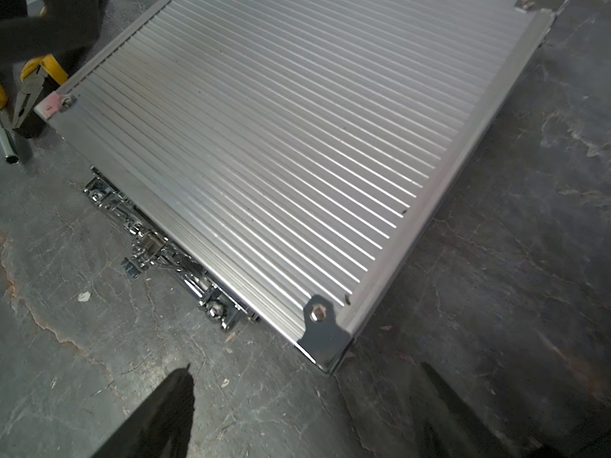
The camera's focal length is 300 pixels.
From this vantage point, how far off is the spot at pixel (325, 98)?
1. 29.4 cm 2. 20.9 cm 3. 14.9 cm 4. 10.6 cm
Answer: 3. 14.9 cm
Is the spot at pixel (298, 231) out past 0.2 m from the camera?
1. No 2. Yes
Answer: 1. No
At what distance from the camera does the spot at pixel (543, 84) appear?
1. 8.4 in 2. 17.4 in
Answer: 1. 8.4 in
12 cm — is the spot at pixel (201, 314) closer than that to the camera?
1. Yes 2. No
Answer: 2. No
